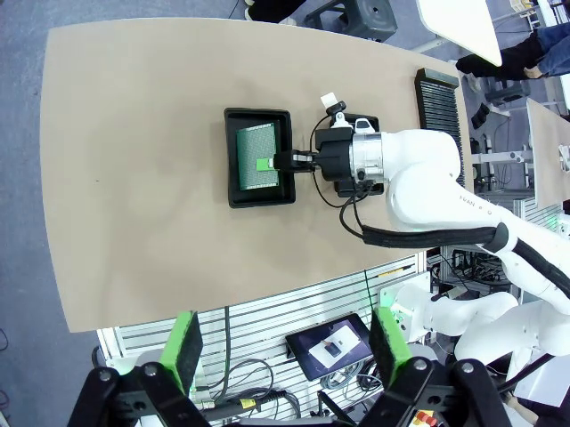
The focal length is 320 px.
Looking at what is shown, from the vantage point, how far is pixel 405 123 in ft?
2.675

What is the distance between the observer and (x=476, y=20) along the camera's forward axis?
102.6 cm

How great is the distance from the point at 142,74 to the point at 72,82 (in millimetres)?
138

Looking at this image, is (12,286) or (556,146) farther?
(556,146)

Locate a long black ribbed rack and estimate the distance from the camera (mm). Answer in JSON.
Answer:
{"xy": [438, 102], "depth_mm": 845}

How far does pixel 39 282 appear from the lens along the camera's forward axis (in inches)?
43.90

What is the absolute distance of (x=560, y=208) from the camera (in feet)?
6.236

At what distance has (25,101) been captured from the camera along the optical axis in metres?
1.022

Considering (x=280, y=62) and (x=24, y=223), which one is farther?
(x=24, y=223)

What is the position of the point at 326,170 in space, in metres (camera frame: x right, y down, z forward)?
(0.068, -0.079, 0.528)

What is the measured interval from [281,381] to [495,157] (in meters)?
1.634

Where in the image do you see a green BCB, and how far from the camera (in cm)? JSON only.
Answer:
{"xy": [254, 156], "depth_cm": 63.3}

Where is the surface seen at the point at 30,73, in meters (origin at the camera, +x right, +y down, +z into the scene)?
(-1.157, -0.656, 1.014)

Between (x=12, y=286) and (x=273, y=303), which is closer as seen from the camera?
(x=273, y=303)

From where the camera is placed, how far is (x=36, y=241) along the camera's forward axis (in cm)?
110.4

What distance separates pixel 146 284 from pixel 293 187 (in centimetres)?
34.5

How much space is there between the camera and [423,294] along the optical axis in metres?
0.955

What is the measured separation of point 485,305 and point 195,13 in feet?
5.652

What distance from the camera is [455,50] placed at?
240.1cm
